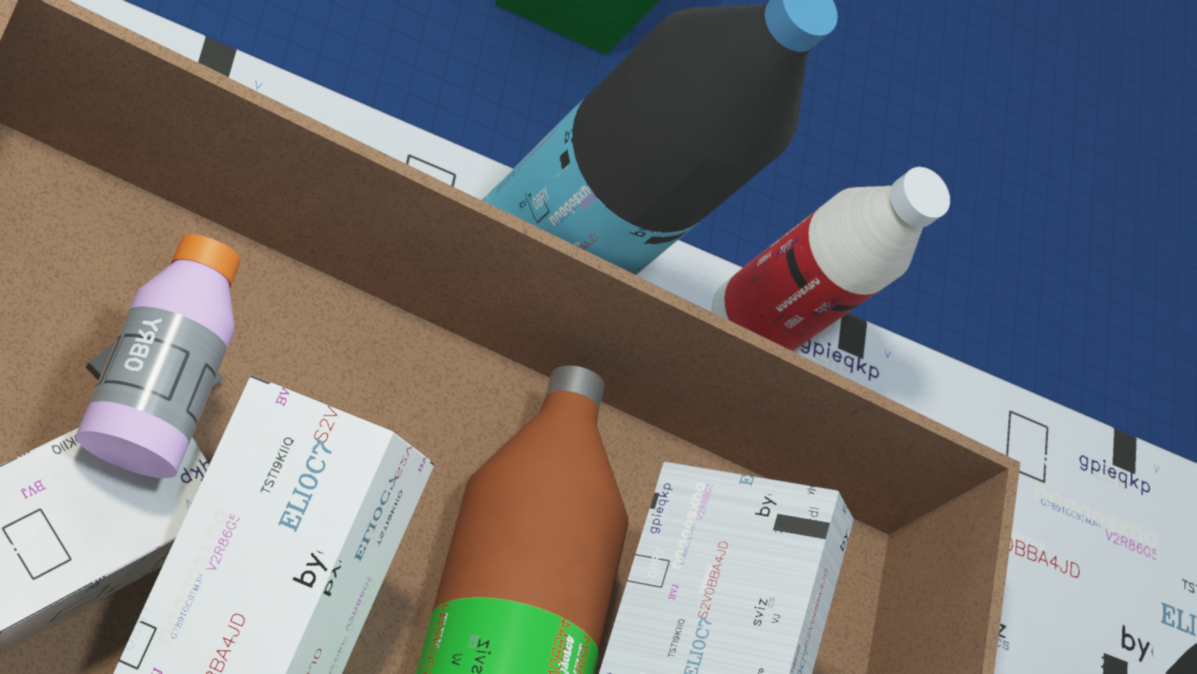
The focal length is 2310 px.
Tell me which of the surface at (x=248, y=363) and the bottle at (x=164, y=362) is more distant from the lens. The surface at (x=248, y=363) sits farther back.
Can you see whether the surface at (x=994, y=148) or the surface at (x=1055, y=585) is farther from the camera? That would be the surface at (x=994, y=148).
What depth would a depth sensor at the camera report for the surface at (x=994, y=542) (meters)? The surface at (x=994, y=542) sits about 1.27 m away.
So how far away from us is the surface at (x=103, y=651) in this picture (meters)? The depth is 1.12 m.
I'd like the distance from the camera to the surface at (x=114, y=259). Report lengths in meters. Looks like 1.20 m.
What distance is the surface at (x=785, y=133) from the camera at (meters)? The surface at (x=785, y=133) sits about 1.13 m away.
